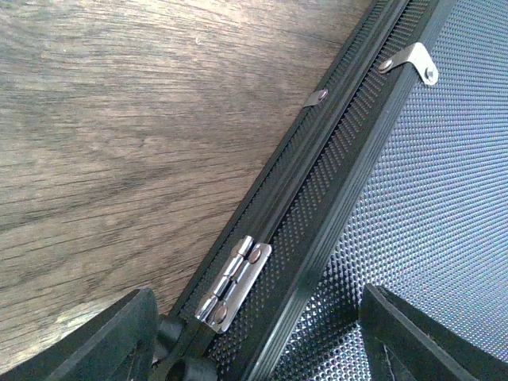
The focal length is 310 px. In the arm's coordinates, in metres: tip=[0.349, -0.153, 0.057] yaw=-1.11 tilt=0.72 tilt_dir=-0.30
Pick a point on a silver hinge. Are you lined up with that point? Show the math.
Silver hinge: at (219, 305)
Where the gripper would land if it went straight down: (259, 306)
Offset right in the picture ≈ -0.008 m
Offset up in the picture ≈ 0.000 m
Picture right, in the arm's axes = (cos(yaw), sin(yaw)) = (cos(-1.11), sin(-1.11)) = (0.445, -0.896)
Picture up, in the arm's axes = (-sin(yaw), cos(yaw)) = (0.896, 0.445)
Move = offset right · picture right + offset up · picture up = -0.008 · (0.445, -0.896) + 0.000 · (0.896, 0.445) = (-0.004, 0.007) m
New position = tip + move = (0.349, -0.153) + (-0.004, 0.007) = (0.345, -0.146) m
Distance to move = √((-0.004)² + 0.007²) = 0.008 m
Lined up (within 0.02 m)? 0.008 < 0.02, so yes
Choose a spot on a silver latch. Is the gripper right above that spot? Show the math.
Silver latch: at (415, 55)
Where the gripper would land if it went straight down: (259, 306)
Offset right in the picture ≈ 0.057 m
Offset up in the picture ≈ 0.086 m
Picture right, in the arm's axes = (cos(yaw), sin(yaw)) = (cos(-1.11), sin(-1.11)) = (0.445, -0.896)
Picture up, in the arm's axes = (-sin(yaw), cos(yaw)) = (0.896, 0.445)
Move = offset right · picture right + offset up · picture up = 0.057 · (0.445, -0.896) + 0.086 · (0.896, 0.445) = (0.102, -0.013) m
New position = tip + move = (0.349, -0.153) + (0.102, -0.013) = (0.451, -0.166) m
Distance to move = √(0.102² + (-0.013)²) = 0.103 m
Lined up (within 0.02 m)? 0.103 ≥ 0.02, so no
